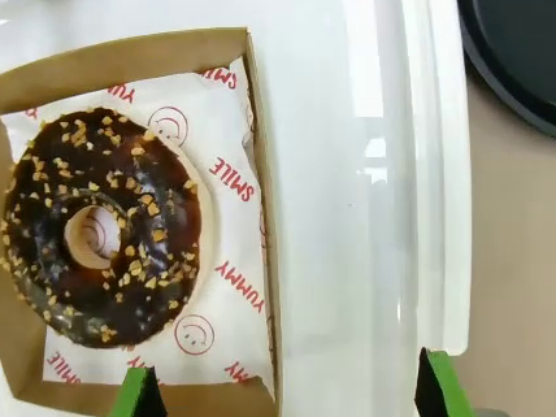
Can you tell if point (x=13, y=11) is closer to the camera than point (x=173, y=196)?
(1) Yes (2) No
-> (2) No
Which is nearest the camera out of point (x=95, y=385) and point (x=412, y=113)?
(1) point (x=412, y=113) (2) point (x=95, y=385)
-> (1) point (x=412, y=113)
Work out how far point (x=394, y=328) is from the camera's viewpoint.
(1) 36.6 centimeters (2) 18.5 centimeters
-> (2) 18.5 centimeters
